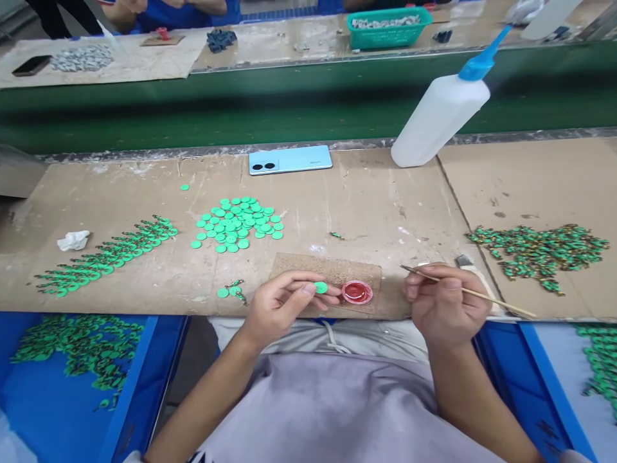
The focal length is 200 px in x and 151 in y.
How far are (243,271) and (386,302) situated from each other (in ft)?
0.717

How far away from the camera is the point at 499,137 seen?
17.56 inches

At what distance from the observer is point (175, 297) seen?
295 mm

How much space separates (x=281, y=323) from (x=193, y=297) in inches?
6.61

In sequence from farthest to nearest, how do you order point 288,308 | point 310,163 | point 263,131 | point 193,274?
point 263,131, point 310,163, point 193,274, point 288,308

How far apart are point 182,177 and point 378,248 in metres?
0.412

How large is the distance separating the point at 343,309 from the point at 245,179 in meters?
0.342

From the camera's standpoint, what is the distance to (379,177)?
39.7 cm

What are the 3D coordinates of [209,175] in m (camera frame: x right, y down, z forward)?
(-0.199, -0.150, 0.389)

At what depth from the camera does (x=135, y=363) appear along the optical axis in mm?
337

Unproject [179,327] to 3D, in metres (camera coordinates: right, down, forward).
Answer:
(-0.311, 0.305, 0.457)

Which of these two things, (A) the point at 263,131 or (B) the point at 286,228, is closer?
(B) the point at 286,228

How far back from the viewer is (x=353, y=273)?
316 millimetres

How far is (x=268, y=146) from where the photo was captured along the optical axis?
0.425m

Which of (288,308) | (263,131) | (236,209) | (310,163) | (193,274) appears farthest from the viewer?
(263,131)

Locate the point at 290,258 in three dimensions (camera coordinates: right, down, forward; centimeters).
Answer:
(-3.0, 5.7, 32.5)

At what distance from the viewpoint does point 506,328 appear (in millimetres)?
445

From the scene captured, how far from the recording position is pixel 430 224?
35.9 centimetres

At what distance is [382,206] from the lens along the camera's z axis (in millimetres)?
370

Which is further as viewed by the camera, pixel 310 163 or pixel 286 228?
pixel 310 163

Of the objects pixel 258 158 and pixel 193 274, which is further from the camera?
pixel 258 158

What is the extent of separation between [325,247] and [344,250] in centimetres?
3.0

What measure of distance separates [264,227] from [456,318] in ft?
0.920
